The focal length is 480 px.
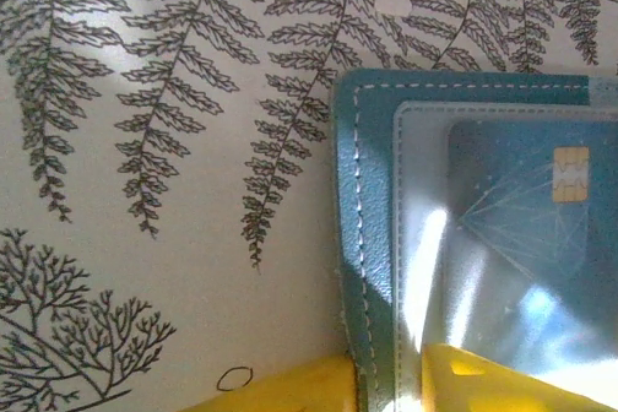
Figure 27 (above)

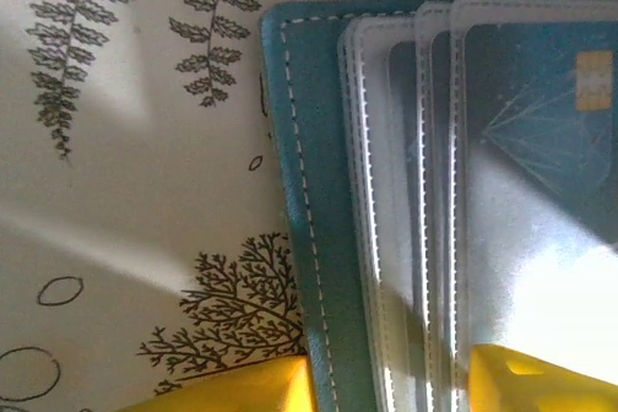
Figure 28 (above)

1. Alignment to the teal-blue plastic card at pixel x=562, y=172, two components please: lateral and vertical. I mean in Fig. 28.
0.033m to the right, 0.036m up.
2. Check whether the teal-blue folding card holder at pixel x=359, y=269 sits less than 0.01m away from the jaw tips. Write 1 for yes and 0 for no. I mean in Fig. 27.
0
